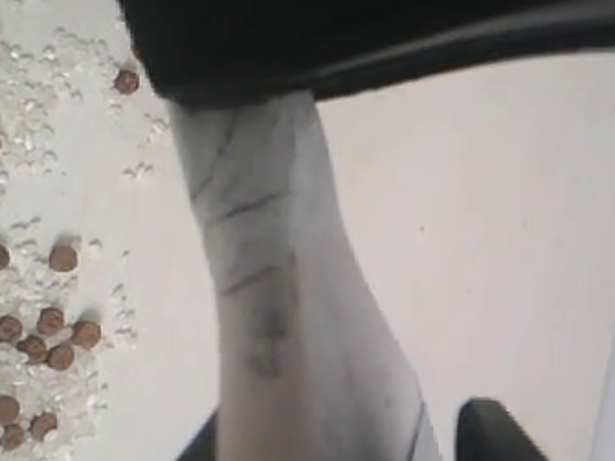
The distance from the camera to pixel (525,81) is 0.523 metres.
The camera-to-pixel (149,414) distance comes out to 0.306 metres.
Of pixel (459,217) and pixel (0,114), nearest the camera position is pixel (0,114).
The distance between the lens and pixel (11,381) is 0.267 metres.
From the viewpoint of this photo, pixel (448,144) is 0.456 metres away.
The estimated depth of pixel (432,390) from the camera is 0.441 metres.
